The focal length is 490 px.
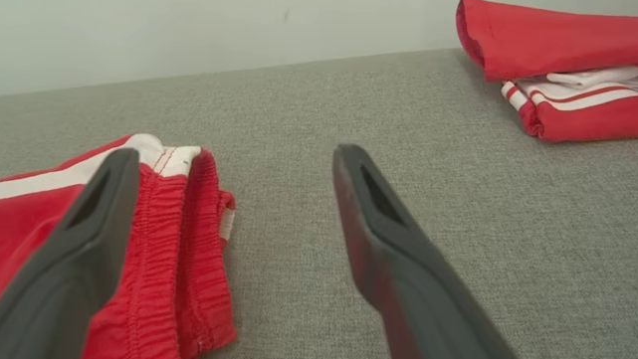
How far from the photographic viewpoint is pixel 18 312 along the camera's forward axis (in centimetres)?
6.6

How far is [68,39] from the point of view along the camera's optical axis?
578 mm

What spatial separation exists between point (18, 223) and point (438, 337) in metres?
0.216

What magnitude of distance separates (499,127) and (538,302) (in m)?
0.123

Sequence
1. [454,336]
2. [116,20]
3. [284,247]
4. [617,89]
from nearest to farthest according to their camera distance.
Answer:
[454,336] < [284,247] < [617,89] < [116,20]

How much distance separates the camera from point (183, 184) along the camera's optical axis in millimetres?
203

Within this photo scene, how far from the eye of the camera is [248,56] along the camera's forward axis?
1.929 ft

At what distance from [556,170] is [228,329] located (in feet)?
0.606

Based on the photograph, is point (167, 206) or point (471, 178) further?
point (471, 178)

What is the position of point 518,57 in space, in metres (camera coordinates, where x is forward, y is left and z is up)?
(0.315, -0.123, 0.077)

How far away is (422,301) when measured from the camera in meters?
0.076

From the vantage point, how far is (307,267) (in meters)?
0.235

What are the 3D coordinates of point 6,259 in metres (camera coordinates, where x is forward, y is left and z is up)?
(0.214, 0.143, -0.038)

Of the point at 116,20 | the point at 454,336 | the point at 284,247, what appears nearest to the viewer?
the point at 454,336

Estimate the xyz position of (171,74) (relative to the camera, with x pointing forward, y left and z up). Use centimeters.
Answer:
(60.2, 18.9, 13.4)

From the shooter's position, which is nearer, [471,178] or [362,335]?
[362,335]

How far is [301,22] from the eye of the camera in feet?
1.843

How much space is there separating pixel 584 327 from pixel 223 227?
0.510 ft

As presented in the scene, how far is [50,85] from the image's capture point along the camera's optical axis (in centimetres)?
61.6

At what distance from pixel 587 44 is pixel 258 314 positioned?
255 mm

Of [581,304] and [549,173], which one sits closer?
[581,304]

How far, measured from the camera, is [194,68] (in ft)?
1.963

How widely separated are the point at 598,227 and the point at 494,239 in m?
0.046
